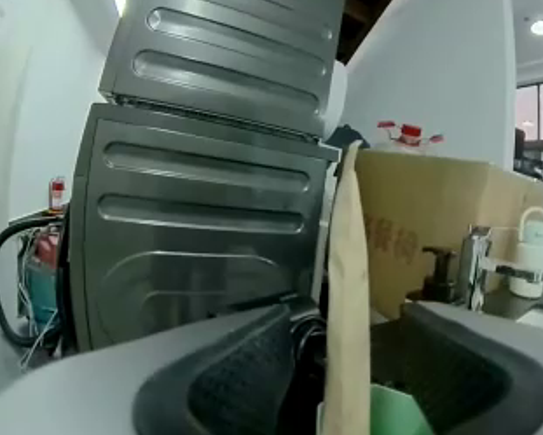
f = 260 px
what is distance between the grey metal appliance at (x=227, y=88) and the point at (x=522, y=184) about 28.9 inches
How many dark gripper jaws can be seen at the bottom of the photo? There are two dark gripper jaws.
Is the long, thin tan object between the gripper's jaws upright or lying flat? It is upright.
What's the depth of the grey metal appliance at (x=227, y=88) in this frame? about 19.5 inches
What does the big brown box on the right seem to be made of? Cardboard
